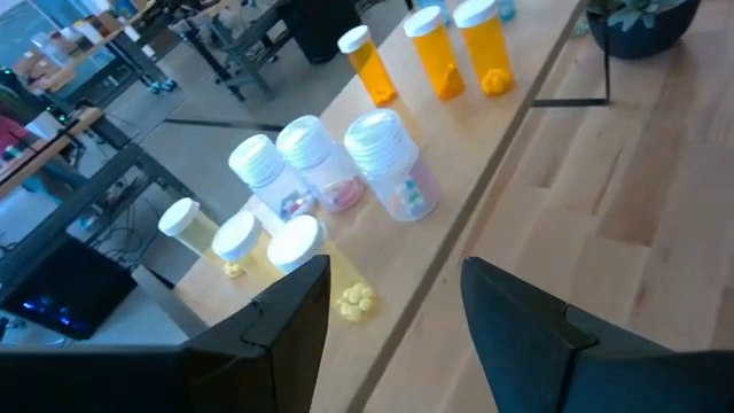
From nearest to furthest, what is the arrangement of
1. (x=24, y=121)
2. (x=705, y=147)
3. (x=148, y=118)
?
(x=705, y=147) → (x=24, y=121) → (x=148, y=118)

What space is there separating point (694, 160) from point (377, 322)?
0.319 m

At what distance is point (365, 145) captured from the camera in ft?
0.609

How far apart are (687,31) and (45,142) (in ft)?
9.633

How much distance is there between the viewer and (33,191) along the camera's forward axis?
7.702 ft

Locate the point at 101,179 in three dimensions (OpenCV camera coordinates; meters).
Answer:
(-1.612, -0.182, 2.211)

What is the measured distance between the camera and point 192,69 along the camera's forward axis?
176.15 inches

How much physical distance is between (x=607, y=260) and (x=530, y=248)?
2.38 inches

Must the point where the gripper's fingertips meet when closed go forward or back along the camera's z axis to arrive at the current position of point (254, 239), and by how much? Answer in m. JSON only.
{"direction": "forward", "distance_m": 0.073}

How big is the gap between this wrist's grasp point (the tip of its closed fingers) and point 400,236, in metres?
0.106

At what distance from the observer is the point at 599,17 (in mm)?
396

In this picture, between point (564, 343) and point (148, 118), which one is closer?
point (564, 343)

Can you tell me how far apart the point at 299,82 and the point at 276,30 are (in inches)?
31.40

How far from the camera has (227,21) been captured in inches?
128.86

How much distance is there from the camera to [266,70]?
392.4 centimetres

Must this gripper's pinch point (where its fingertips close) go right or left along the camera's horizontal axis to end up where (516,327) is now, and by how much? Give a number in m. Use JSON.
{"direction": "right", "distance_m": 0.020}

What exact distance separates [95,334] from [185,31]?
2.685 m

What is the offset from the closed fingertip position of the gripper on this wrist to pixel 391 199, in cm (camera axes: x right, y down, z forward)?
(0.2, -2.5, 9.7)

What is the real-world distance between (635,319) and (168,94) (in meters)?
4.659

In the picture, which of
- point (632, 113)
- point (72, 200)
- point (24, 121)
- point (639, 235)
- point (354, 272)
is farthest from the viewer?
point (24, 121)

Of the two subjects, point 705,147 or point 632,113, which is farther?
point 632,113

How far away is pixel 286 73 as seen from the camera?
141.69 inches

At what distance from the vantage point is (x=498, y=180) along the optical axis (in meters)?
0.404

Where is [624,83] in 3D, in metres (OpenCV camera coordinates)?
(0.283, -0.141, 0.408)

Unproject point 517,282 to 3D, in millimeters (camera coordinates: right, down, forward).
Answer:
(35, 17, 87)

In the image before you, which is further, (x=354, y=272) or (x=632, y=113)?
(x=632, y=113)

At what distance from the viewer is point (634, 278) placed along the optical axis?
27.9 cm
